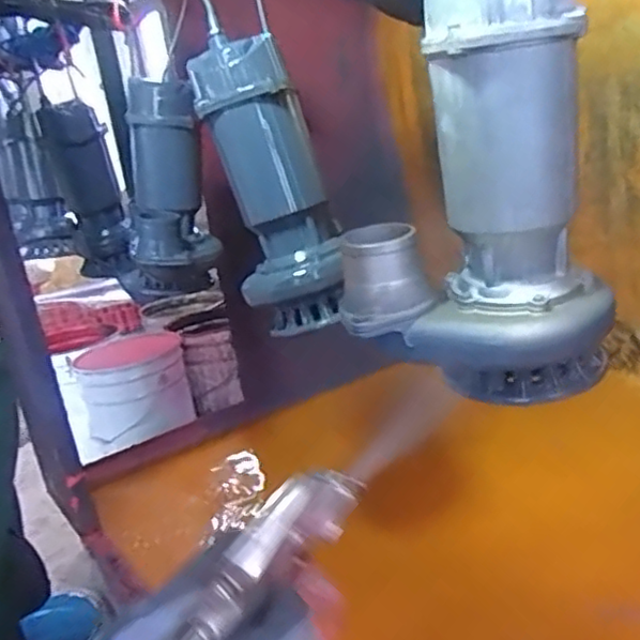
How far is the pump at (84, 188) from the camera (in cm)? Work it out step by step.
Edges: (65, 101), (109, 277)
Actual size ≈ 41.3 cm
Size in pixels = √((109 - 65)² + (277 - 101)²) = 181 px
Focal length ≈ 660 px
Depth = focal length × actual size / size in pixels = 660 × 41.3 / 181 = 150.6 cm
